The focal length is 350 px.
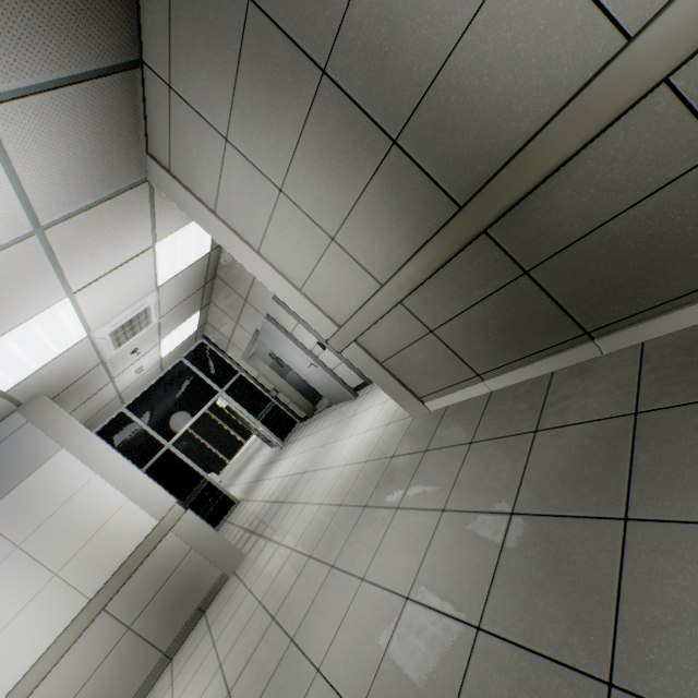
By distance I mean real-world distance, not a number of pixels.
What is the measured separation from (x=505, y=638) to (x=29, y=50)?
11.2ft

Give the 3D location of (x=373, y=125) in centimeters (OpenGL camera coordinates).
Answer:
(13, 115, -180)

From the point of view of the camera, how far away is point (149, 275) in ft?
14.4

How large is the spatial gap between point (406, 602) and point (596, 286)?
6.14 ft

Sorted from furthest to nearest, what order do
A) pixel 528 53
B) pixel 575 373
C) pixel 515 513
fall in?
pixel 575 373 > pixel 515 513 > pixel 528 53

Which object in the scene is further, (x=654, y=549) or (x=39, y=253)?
(x=39, y=253)

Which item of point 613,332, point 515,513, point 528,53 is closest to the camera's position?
point 528,53

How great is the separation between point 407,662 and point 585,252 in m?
2.04

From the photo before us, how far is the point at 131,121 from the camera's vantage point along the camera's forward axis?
255 cm

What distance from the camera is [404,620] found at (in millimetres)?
1722

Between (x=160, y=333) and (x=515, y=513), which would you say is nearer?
(x=515, y=513)

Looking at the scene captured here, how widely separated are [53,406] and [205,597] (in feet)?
9.90

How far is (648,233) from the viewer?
1491mm

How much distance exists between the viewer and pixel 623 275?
1.65m

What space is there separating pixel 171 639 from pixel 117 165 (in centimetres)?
499

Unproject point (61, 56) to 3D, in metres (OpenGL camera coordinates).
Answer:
(-1.56, 1.59, -1.90)

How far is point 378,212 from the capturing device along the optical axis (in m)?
2.12

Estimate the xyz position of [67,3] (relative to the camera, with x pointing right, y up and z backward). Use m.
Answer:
(-1.42, 1.73, -1.75)

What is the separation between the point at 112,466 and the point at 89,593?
1.35 m

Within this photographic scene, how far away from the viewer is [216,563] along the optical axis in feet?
14.6

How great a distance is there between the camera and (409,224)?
6.79 ft

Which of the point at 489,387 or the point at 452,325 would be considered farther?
the point at 489,387

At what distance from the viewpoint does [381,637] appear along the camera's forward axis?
1759 millimetres
